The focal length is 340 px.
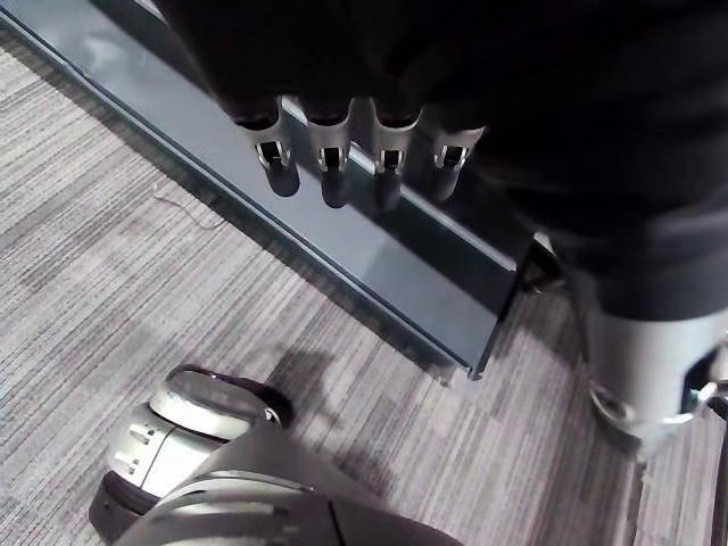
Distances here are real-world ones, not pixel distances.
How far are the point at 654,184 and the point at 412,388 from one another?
595mm

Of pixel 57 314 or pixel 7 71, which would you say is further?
pixel 7 71

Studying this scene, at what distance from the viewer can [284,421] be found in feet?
1.785

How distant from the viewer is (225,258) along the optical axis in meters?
0.584

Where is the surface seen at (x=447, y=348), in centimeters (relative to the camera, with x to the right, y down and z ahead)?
(10.7, 9.6, 51.9)

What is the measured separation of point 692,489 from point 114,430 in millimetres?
1125

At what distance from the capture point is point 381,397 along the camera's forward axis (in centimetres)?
60.3

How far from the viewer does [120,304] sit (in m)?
0.516

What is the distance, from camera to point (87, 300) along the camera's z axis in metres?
0.502

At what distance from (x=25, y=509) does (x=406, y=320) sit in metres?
0.533

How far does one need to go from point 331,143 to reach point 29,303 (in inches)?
22.66

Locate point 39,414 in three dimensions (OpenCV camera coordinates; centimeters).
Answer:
(-43.6, 16.8, 44.7)

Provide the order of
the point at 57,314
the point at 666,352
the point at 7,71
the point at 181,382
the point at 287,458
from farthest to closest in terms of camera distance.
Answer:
the point at 7,71 → the point at 57,314 → the point at 181,382 → the point at 287,458 → the point at 666,352

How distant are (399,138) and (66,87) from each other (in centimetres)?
73.7

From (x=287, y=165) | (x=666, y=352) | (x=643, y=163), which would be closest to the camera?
(x=643, y=163)

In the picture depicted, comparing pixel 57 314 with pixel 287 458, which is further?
pixel 57 314

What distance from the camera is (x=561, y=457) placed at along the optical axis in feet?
2.230

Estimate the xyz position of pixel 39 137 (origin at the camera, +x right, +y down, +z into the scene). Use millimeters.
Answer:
(-527, -231, 539)

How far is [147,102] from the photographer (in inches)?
18.60

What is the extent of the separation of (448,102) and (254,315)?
1.821ft

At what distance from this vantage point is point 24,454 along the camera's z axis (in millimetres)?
430

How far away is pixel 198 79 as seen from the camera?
50.4 cm

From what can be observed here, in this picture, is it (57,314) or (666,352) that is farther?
(57,314)
